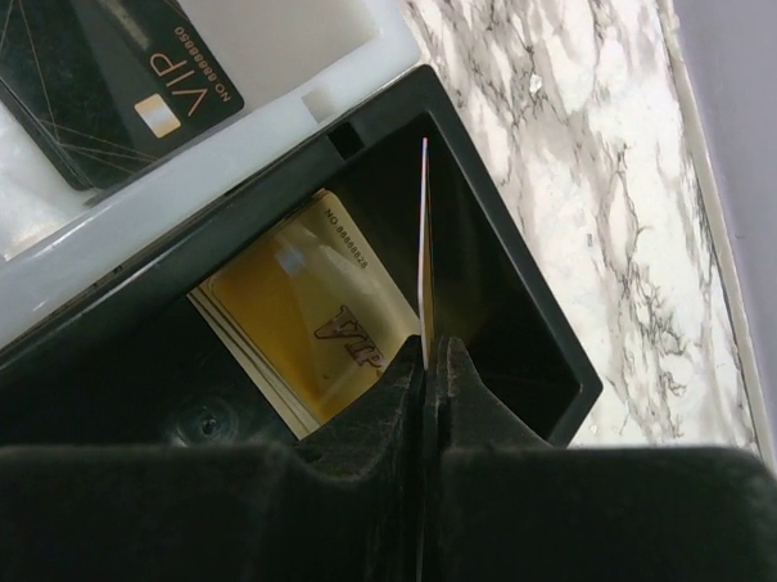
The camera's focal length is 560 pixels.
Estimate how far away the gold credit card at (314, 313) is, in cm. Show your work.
Physical size ≈ 5.7 cm
Edges: (249, 362), (380, 264)
Apparent size = √((380 - 249)² + (362 - 264)²) = 164 px
Distance from the camera = focal length · physical size / apparent size = 560 · 5.7 / 164 = 19.5 cm
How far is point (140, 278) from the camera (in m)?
0.099
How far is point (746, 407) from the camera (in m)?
0.446
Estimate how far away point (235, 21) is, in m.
0.159
